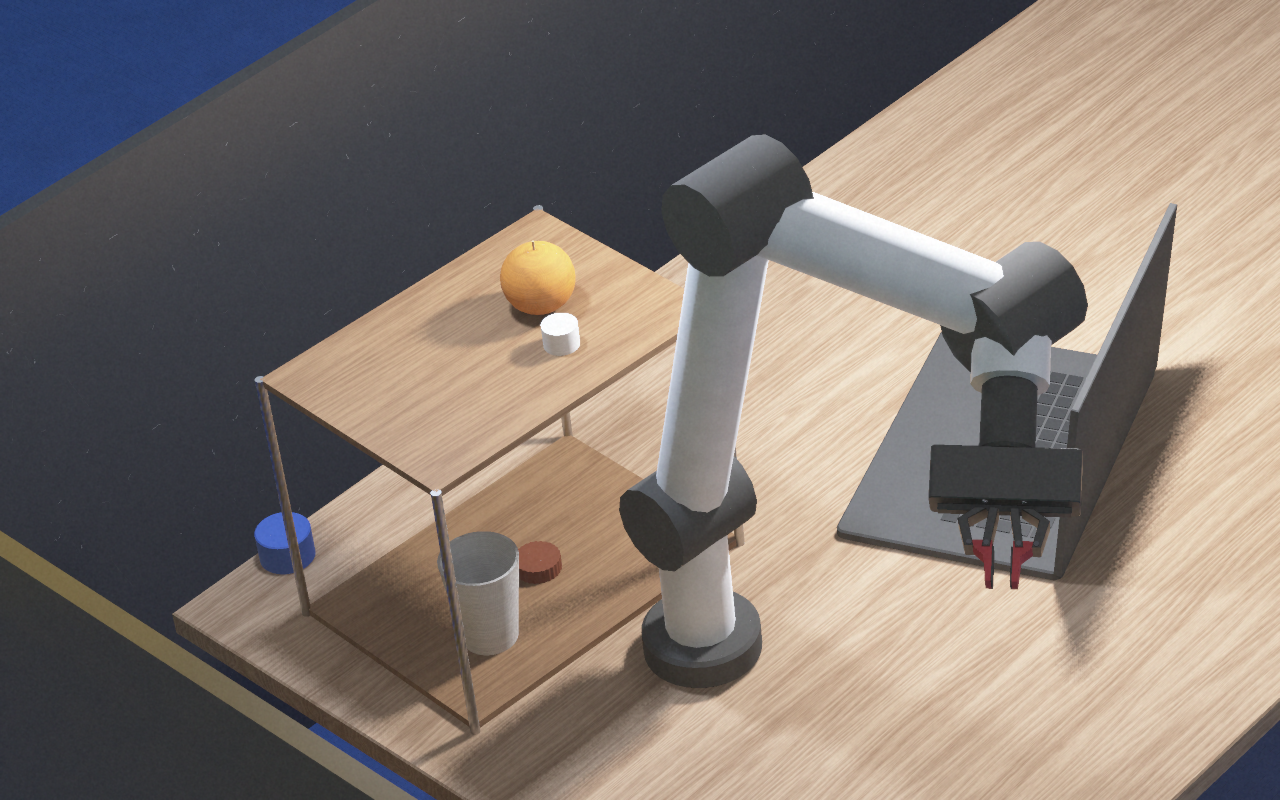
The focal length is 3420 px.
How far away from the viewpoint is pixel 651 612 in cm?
338.1

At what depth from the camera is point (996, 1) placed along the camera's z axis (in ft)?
15.575

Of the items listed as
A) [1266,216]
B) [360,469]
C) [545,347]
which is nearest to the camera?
[545,347]

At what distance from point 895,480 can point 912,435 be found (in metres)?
0.075

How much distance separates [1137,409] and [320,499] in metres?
1.030

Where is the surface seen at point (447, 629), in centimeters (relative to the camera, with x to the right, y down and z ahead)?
(-19.3, 23.0, 342.8)

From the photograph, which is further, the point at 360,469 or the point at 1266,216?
the point at 360,469

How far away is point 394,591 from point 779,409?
18.86 inches

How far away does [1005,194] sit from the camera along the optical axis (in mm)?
3940

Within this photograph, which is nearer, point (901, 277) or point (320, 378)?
point (901, 277)

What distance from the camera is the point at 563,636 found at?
340.4cm

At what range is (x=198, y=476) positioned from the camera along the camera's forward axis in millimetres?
3906

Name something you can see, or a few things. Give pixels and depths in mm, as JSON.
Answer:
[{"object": "cylinder", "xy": [278, 543], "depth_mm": 3511}]

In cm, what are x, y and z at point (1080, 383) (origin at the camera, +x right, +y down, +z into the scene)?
(46.9, -1.8, 363.7)

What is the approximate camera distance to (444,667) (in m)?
3.384

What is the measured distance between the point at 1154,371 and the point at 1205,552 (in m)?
0.286

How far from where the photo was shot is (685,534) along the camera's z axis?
321.2cm

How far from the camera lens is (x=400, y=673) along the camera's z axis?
133.21 inches
